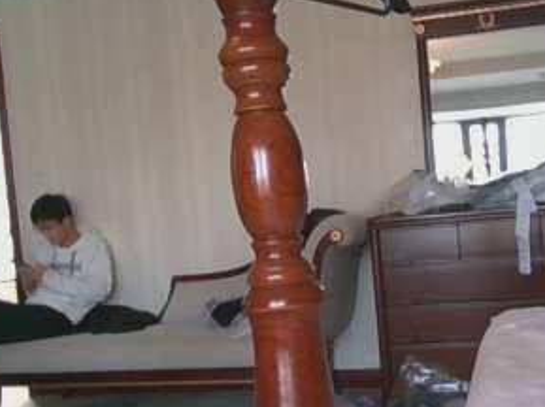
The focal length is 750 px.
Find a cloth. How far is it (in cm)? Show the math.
Pixel: (76, 279)
Endpoints: (44, 276), (112, 276)
Span in pixels = 112 − 44 = 68 px
True span ≈ 34.5 cm
Depth = focal length × true span ÷ span in pixels = 750 × 34.5 ÷ 68 = 380.5 cm
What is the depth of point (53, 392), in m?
4.220
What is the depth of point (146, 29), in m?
4.044
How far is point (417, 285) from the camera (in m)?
3.371
